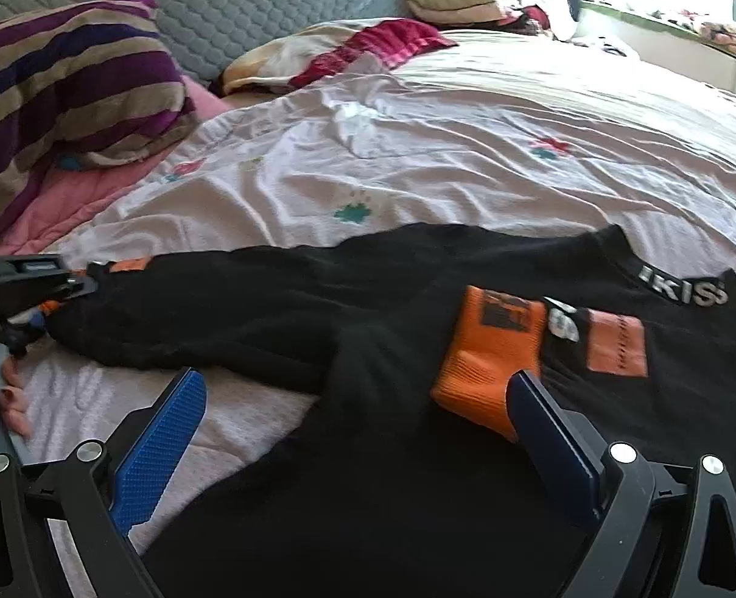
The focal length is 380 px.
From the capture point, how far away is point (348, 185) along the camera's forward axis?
13.83 inches

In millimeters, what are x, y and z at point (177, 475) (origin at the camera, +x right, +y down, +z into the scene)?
(-97, 94, 161)

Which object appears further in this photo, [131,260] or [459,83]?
[459,83]

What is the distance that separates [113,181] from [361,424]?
1.615 feet

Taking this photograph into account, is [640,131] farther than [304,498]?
Yes

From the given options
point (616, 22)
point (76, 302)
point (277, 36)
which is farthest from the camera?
point (616, 22)

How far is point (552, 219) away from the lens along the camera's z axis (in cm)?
29.7

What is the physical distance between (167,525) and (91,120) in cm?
50.6

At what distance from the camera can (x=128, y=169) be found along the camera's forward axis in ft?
1.418

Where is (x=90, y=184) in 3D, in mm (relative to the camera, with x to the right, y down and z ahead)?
(-398, -156, 407)

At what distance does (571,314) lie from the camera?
20.6 cm

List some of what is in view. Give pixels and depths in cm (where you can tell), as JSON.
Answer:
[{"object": "small black shirt", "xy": [360, 309], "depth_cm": 22.3}, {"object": "purple-striped blanket", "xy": [25, 95]}, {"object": "pale bedsheet", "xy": [481, 144], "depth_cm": 39.3}]

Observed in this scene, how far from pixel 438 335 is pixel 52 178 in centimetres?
57.1

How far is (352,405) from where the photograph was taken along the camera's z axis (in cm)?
17.0

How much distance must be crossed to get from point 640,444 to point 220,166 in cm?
49.0

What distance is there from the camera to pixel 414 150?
408 millimetres

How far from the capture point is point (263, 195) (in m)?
0.351

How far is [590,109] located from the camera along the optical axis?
1.644 ft
